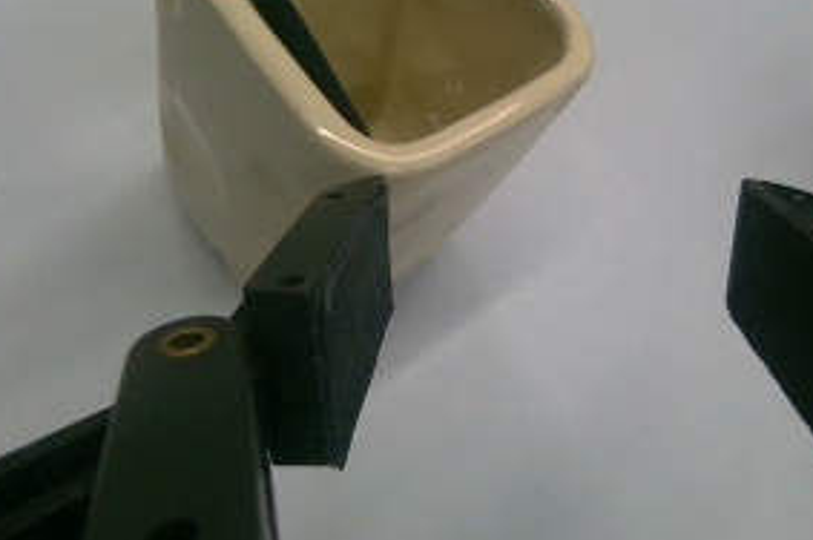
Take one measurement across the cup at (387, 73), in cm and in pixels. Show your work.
True span ~ 10.6 cm
Edges: (158, 80), (589, 67)
Span in the image = sqrt((589 - 158)**2 + (80 - 67)**2) = 431 px
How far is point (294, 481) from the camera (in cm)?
18.4
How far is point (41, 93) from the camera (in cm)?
20.3
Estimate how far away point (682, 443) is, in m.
0.24
